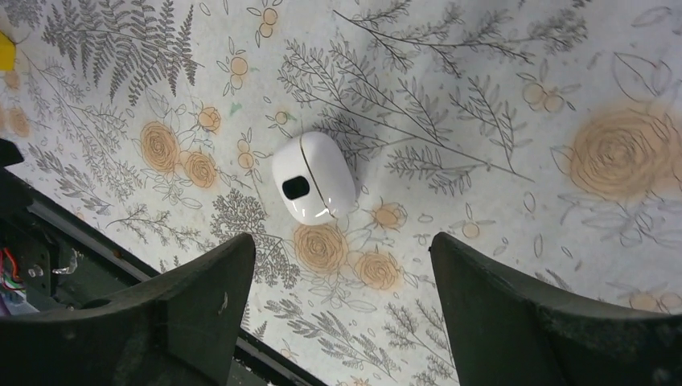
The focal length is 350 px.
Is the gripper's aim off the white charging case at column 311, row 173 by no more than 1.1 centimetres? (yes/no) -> No.
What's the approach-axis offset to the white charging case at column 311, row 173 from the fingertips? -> 0.054 metres.
